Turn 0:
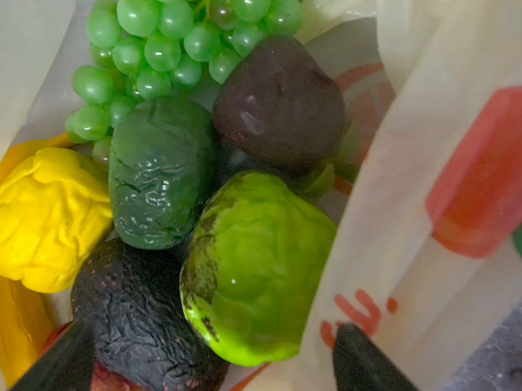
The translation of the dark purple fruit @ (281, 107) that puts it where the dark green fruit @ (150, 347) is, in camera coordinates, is 0.055 m to the left, 0.098 m down and 0.016 m forward.
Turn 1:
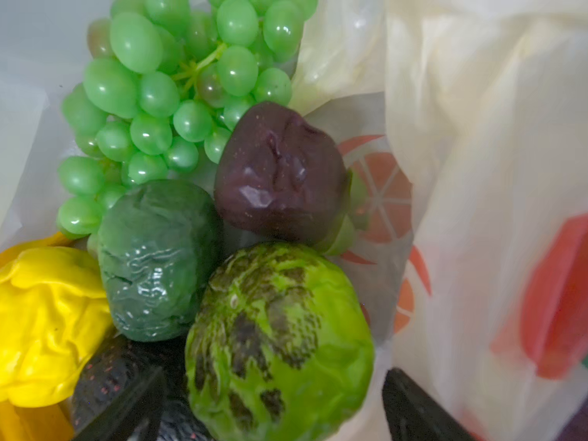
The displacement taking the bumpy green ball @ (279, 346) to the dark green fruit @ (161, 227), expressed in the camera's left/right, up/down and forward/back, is 0.049 m to the left, 0.034 m up and 0.031 m forward.
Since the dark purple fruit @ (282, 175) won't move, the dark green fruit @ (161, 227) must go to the right in the image to meet it.
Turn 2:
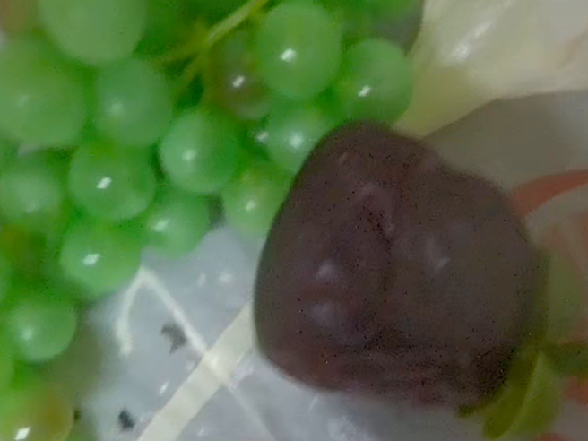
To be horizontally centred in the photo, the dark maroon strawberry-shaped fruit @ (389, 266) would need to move left.
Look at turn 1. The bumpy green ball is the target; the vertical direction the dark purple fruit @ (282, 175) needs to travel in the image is down.
